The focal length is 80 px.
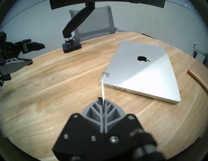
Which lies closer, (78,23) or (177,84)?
(177,84)

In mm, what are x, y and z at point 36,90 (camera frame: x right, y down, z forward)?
(-224, 39, 236)

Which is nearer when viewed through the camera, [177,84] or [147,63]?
[177,84]

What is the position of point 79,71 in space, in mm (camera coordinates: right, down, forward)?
(-86, -26, 285)

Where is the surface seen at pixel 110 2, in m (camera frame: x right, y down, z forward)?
(0.150, -1.541, 1.337)

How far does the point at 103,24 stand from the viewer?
83.8 centimetres

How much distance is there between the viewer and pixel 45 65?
0.337 meters

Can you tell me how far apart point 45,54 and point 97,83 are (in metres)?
0.387

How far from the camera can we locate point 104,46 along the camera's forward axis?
42.1 centimetres

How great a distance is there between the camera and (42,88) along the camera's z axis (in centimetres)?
24.2

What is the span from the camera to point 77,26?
0.366 meters

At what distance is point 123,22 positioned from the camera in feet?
5.829

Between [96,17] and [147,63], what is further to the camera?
[96,17]

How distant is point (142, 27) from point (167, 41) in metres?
0.821

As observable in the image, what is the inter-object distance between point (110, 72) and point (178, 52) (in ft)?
1.341

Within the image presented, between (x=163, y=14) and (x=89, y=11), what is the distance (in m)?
2.242

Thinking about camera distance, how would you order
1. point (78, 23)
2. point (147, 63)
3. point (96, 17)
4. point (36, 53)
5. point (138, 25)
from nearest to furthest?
point (147, 63), point (78, 23), point (96, 17), point (36, 53), point (138, 25)

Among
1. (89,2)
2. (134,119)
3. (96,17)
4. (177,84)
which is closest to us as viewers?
(134,119)

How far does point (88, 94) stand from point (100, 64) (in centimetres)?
13.8

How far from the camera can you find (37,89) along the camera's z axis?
24.0 centimetres

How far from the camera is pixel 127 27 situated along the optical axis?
1.892 metres

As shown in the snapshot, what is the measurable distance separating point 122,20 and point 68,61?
201.8 cm

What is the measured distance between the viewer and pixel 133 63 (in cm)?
27.2
